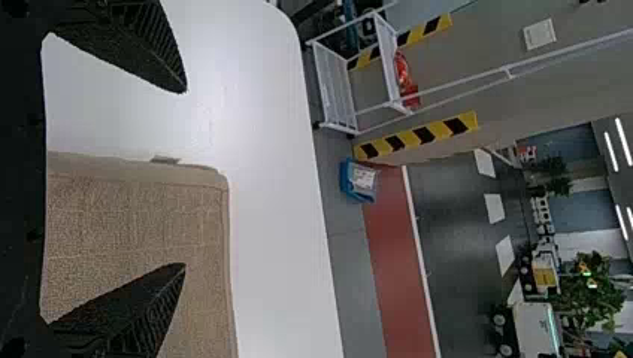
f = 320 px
At what distance from the camera does point (459, 282) appear in m? Return JSON. Answer: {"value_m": 3.61}
Distance from camera: which is greater, point (557, 46) or point (602, 258)? Return JSON. Answer: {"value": "point (602, 258)"}
Could you estimate how far point (363, 78) is from the camera in m? Return JSON. Answer: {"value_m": 2.19}
